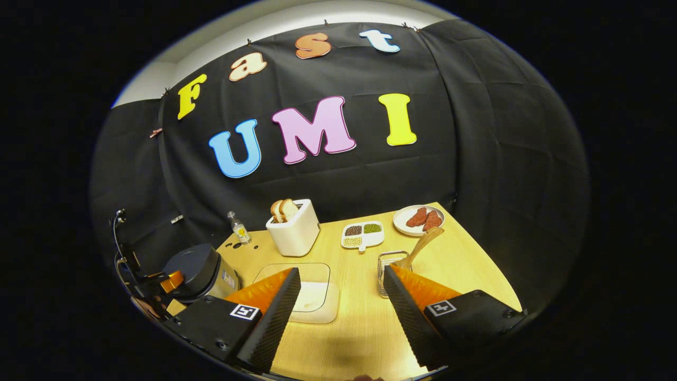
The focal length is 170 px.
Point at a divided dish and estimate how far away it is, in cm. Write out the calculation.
Position in the image: (362, 235)
Edges: (341, 239), (384, 234)
Size in pixels = √((384 − 341)² + (239 − 234)²) = 43 px
Physical size ≈ 15.8 cm
Depth = focal length × physical size ÷ size in pixels = 170 × 15.8 ÷ 43 = 62.5 cm
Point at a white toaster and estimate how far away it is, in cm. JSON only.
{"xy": [293, 232], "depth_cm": 53.2}
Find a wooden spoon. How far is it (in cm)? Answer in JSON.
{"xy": [423, 244], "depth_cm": 28.2}
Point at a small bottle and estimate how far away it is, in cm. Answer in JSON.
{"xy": [239, 230], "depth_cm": 67.6}
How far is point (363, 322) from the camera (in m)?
0.27
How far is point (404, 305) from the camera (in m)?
0.08
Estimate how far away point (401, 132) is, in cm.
75.5
